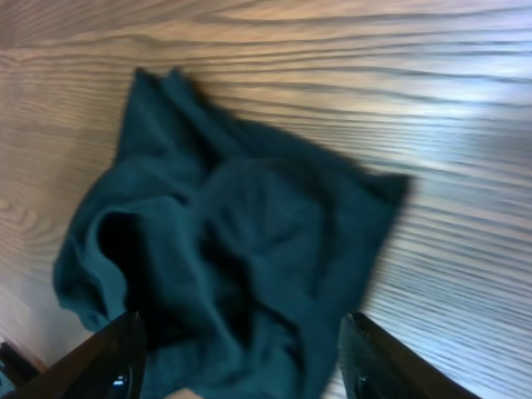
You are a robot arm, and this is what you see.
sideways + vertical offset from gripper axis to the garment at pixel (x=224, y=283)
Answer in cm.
Left: 1.0 centimeters, down: 4.7 centimeters.
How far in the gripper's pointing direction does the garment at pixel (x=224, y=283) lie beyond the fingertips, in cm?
About 8.1 centimeters.
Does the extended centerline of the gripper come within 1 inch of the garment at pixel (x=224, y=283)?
No
